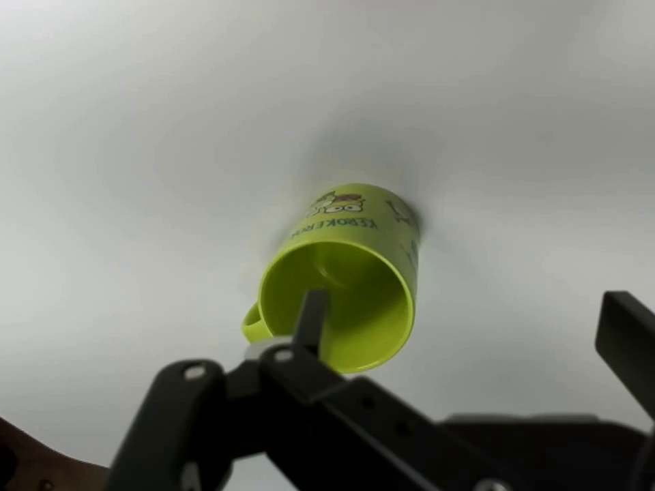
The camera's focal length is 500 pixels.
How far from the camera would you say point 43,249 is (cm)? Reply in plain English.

Point 43,249 appears at a camera distance of 41.1 centimeters.

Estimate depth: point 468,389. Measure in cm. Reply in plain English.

From where the picture was taken, point 468,389 is about 38.6 centimeters away.

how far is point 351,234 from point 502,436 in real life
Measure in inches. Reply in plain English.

distance from point 502,436 to point 351,234 is roughly 6.6 inches

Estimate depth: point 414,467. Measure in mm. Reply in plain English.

In this image, the depth of point 414,467 is roughly 73 millimeters.

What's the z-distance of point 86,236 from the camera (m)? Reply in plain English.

Along the camera's viewing axis, point 86,236 is 0.397 meters out.

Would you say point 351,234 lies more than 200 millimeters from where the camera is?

yes

